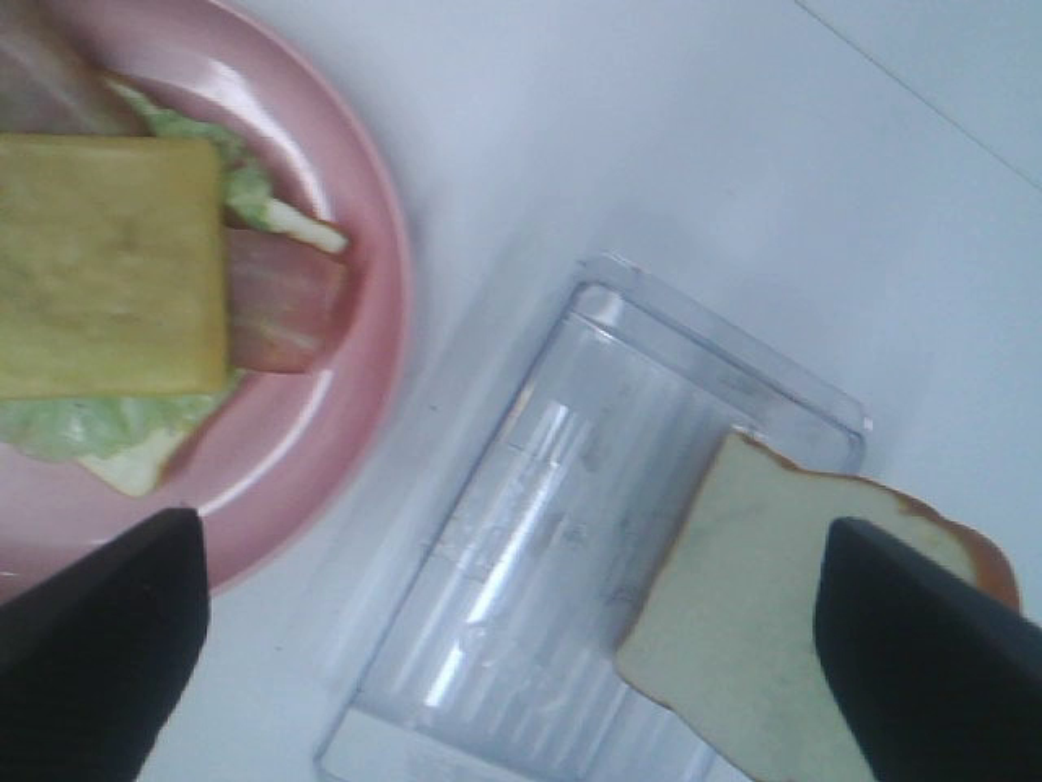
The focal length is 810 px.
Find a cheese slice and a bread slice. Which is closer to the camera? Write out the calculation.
Cheese slice: pixel (109, 220), depth ≈ 24.8 cm
Bread slice: pixel (718, 647), depth ≈ 28.5 cm
Depths: 24.8 < 28.5
Answer: cheese slice
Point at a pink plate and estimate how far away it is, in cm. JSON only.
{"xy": [287, 440], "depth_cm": 28.9}
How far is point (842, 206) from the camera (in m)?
0.354
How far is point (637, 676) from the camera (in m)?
0.313
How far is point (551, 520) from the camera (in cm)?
32.6
